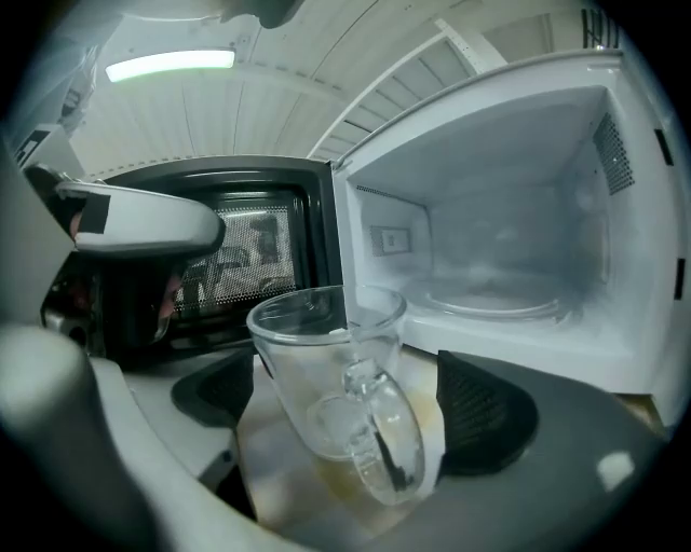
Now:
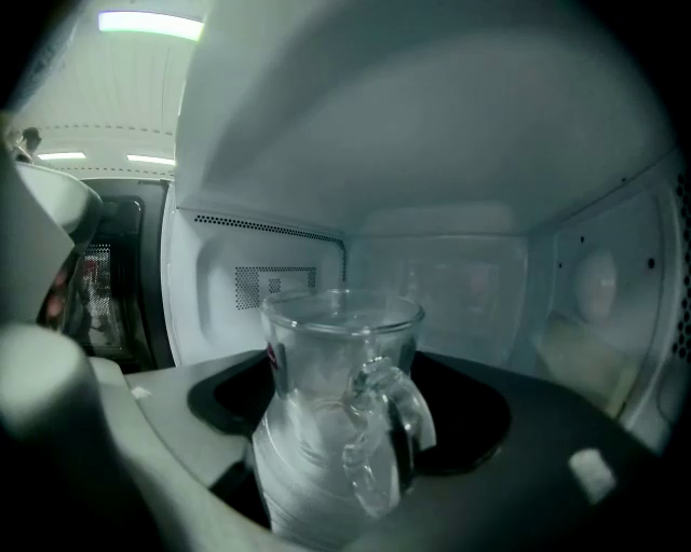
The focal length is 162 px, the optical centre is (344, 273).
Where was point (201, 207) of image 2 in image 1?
[358, 180]
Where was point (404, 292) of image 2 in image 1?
[480, 234]
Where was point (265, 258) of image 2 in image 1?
[385, 219]
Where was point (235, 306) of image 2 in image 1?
[372, 254]
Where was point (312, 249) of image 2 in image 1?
[409, 213]
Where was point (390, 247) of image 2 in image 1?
[463, 203]
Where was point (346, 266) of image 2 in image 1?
[429, 226]
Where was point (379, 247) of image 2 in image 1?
[455, 205]
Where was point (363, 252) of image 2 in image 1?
[442, 212]
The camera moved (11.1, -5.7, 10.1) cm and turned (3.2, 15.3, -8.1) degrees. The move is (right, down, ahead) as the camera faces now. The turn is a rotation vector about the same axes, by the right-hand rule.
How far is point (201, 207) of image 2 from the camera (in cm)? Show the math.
Same point in image 1: (358, 180)
Lens distortion: too large to triangulate
Estimated depth ~ 11.3 cm
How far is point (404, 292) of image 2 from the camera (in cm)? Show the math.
Same point in image 1: (480, 234)
Lens distortion: too large to triangulate
Estimated depth ~ 23.5 cm
